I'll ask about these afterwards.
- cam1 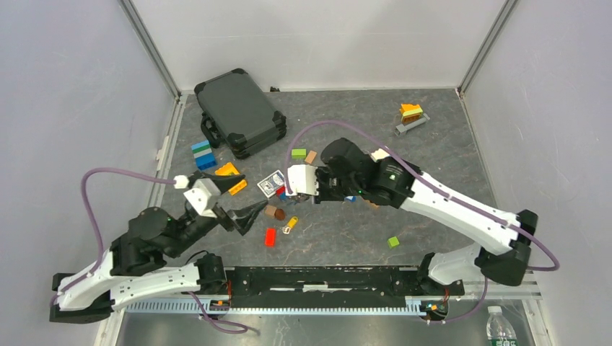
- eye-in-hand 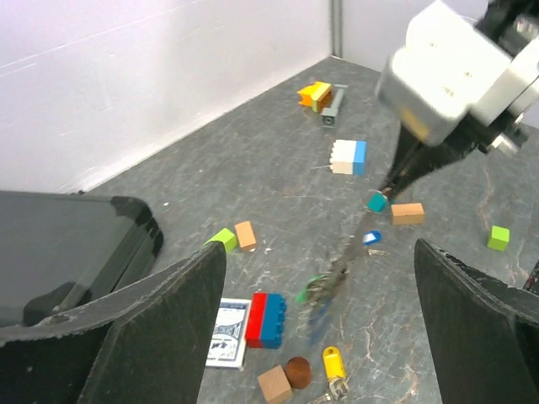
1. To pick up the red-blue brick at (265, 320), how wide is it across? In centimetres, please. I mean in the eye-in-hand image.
4.5 cm
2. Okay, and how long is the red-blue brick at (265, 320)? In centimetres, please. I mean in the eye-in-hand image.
6.8 cm
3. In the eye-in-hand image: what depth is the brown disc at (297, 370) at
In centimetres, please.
42.2 cm
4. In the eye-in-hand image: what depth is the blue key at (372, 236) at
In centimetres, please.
58.6 cm
